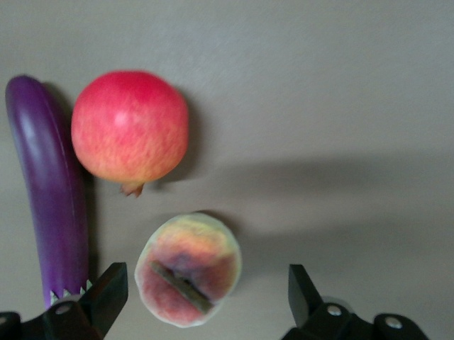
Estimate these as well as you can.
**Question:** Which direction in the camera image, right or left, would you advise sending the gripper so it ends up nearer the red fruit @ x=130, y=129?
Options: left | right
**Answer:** left

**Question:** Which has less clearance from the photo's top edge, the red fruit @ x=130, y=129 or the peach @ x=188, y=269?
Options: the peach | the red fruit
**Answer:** the red fruit

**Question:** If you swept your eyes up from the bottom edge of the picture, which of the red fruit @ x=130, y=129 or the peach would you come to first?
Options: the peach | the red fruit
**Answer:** the peach

